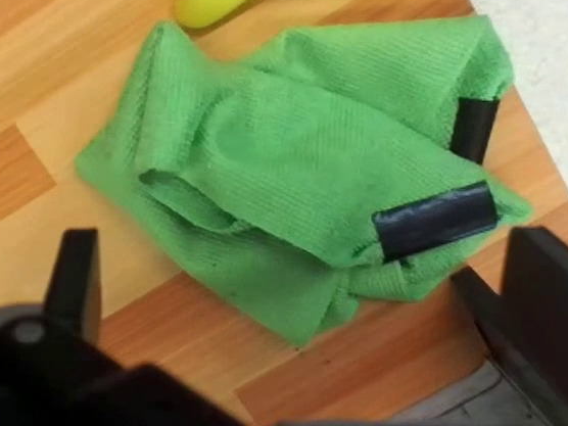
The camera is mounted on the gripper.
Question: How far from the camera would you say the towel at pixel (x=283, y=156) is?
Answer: 280 mm.

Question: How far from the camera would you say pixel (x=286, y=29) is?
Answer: 299 mm.

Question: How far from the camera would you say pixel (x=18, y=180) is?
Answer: 306 mm.

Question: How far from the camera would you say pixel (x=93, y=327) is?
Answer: 137 mm.

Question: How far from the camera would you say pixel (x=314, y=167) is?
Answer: 282 mm.

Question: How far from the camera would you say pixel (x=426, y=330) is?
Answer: 355 mm.

